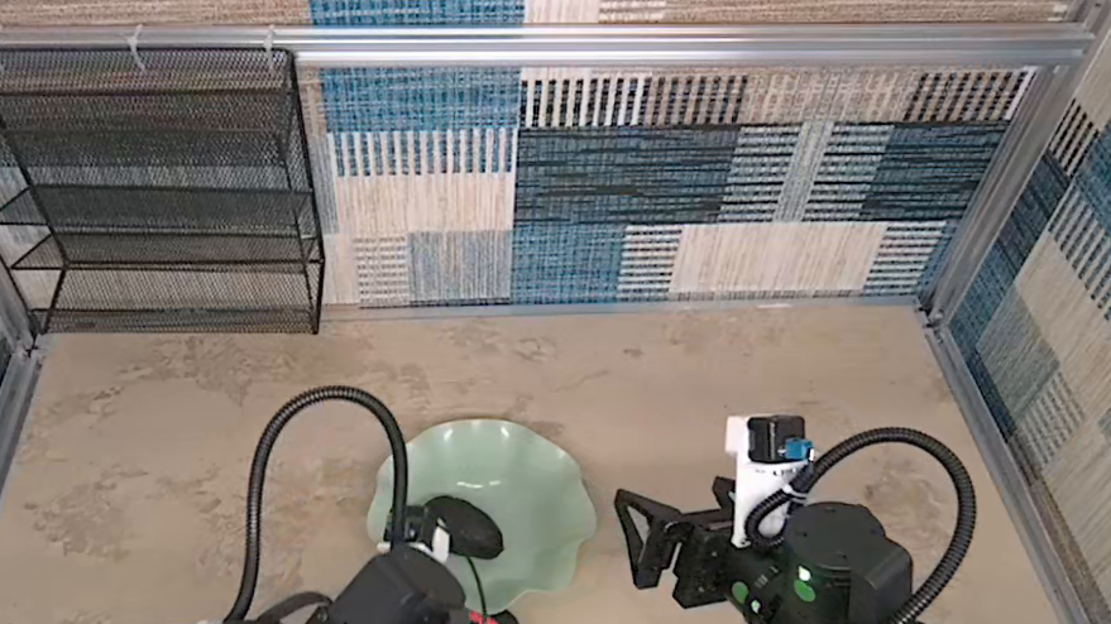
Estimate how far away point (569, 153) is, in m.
1.107
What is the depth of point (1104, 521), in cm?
98.3
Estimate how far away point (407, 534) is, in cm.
68.6
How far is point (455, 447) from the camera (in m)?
1.043
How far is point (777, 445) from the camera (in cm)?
64.5
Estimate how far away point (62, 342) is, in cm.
121.3
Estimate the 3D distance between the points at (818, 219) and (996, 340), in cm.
26.0
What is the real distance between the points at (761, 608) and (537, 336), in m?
0.616
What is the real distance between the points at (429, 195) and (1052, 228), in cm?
69.5
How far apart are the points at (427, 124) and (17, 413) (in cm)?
60.3
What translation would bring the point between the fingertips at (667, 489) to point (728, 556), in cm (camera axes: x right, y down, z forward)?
2.0, 3.9, -9.7
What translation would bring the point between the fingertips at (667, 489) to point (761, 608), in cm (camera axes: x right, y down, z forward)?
3.4, 6.9, -12.7
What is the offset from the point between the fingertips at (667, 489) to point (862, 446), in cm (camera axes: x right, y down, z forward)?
9.3, -4.1, -14.7
